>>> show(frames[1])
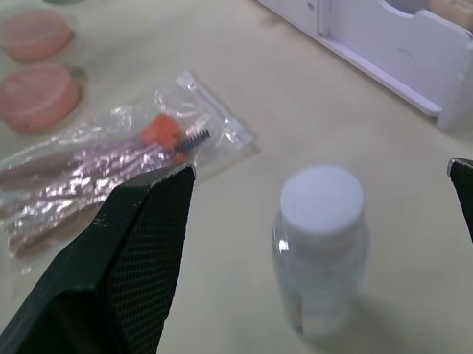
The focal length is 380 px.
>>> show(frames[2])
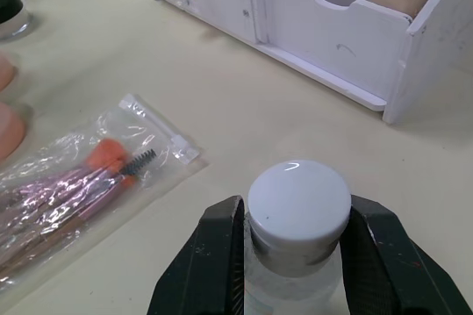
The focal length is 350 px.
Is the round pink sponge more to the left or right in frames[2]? left
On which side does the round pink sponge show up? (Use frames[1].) left
